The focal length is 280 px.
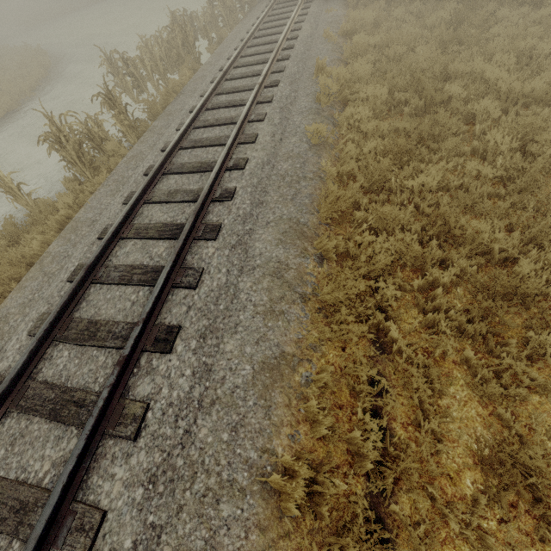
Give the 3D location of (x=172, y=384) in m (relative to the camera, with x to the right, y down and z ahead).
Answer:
(-1.26, 1.33, 3.37)

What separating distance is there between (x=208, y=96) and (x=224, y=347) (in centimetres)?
776

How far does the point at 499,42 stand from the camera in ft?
24.1

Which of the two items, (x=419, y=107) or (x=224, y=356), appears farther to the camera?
(x=419, y=107)

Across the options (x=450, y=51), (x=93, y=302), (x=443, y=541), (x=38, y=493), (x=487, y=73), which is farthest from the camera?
(x=450, y=51)

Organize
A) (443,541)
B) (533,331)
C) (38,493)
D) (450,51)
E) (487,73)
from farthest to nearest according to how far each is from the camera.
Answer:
(450,51) > (487,73) > (533,331) > (38,493) > (443,541)

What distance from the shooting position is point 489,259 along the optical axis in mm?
4242

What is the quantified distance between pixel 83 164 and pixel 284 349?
26.4 ft

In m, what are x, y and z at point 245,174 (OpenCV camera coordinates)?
(-0.61, -2.08, 5.67)

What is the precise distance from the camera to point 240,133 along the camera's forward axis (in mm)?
6582

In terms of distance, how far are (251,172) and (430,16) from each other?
30.8 ft

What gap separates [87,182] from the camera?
7547 millimetres

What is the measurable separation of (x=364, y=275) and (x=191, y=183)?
4.02m

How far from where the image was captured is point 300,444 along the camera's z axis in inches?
121

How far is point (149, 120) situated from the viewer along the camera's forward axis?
1016 cm

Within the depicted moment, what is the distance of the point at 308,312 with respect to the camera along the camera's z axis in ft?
12.9

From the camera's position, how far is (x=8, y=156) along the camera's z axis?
1129cm

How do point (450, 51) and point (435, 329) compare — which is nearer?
point (435, 329)

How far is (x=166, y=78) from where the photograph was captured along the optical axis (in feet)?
37.6

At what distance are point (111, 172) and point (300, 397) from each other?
291 inches

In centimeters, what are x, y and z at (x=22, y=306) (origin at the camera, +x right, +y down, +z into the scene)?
(-447, 56, 487)

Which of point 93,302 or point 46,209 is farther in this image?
point 46,209

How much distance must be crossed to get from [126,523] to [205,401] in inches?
48.8
